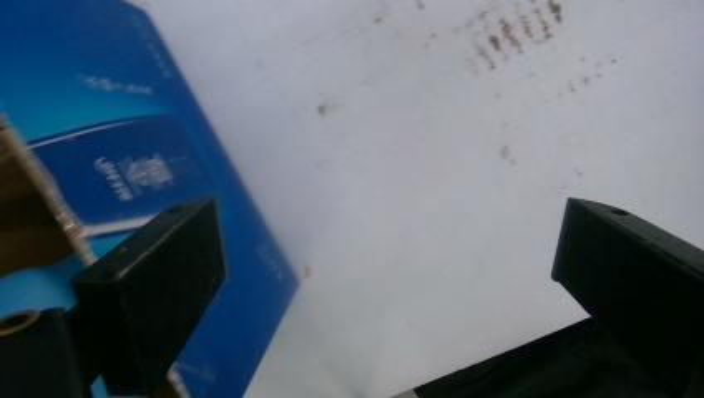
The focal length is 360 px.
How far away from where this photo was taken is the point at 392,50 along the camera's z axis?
0.26 metres

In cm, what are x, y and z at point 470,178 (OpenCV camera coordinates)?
(9.2, -1.7, 28.1)

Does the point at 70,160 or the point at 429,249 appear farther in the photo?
the point at 429,249

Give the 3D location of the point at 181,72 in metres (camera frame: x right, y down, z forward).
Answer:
(-0.131, -0.098, 0.276)

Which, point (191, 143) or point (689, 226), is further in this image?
point (689, 226)

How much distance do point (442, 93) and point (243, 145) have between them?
159mm

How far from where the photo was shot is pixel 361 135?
27.9 centimetres

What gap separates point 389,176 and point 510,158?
9.4cm

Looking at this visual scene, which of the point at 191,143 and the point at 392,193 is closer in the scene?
the point at 191,143

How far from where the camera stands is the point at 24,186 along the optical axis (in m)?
0.20

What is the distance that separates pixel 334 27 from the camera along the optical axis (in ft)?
0.86

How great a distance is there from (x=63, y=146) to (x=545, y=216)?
0.31m

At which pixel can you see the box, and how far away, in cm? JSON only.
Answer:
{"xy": [125, 156], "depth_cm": 17.5}

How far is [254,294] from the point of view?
0.23m

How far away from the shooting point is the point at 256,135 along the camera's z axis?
28.4 centimetres

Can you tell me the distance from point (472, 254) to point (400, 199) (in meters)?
0.07

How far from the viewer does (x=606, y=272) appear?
80 millimetres

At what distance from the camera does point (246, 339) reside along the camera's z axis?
0.671ft
